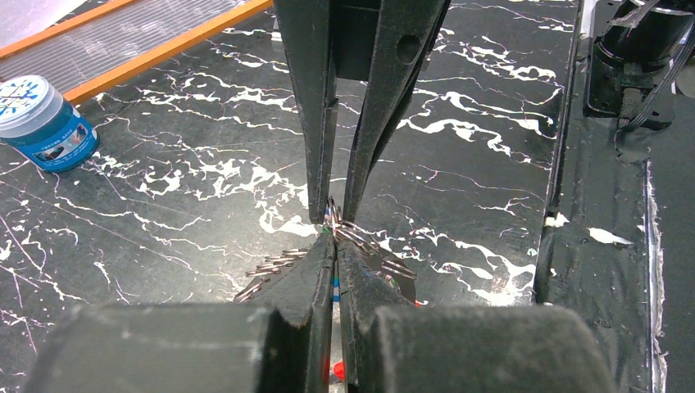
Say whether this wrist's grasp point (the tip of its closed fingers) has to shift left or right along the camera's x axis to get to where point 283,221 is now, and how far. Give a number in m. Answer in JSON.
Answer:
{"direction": "left", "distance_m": 0.046}

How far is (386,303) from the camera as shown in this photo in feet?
0.255

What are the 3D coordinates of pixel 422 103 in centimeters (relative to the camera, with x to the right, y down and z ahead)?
(8.3, -9.8, 36.1)

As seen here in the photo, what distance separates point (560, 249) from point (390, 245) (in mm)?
128

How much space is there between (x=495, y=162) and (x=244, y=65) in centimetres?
30.5

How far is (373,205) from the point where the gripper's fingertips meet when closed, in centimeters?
15.3

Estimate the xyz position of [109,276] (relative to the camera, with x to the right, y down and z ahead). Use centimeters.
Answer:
(-18.8, 6.2, 28.4)

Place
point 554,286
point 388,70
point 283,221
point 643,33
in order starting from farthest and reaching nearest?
point 643,33 > point 283,221 > point 554,286 > point 388,70

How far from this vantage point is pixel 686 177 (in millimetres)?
285

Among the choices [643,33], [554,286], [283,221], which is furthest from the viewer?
[643,33]

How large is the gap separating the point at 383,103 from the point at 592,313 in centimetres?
22.1

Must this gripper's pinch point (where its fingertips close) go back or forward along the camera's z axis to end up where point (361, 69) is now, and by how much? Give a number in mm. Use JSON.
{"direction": "back", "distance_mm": 22}

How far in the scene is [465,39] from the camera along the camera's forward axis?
41.4cm

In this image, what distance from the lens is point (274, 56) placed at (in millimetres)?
429

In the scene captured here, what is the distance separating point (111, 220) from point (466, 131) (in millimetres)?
336

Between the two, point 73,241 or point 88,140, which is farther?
point 88,140

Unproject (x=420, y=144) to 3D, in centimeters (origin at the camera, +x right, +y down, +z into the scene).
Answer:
(7.4, -5.2, 33.1)

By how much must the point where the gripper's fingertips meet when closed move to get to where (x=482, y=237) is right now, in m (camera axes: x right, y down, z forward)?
(0.112, 0.012, 0.124)

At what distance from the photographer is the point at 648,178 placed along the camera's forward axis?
288 millimetres

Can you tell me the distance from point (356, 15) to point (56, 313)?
311mm

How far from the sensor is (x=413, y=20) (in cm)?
11.3

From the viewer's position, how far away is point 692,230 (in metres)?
0.259

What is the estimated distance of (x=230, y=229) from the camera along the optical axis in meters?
0.298

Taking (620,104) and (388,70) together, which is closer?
(388,70)

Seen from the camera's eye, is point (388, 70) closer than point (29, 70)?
Yes

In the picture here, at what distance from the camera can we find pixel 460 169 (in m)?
0.312
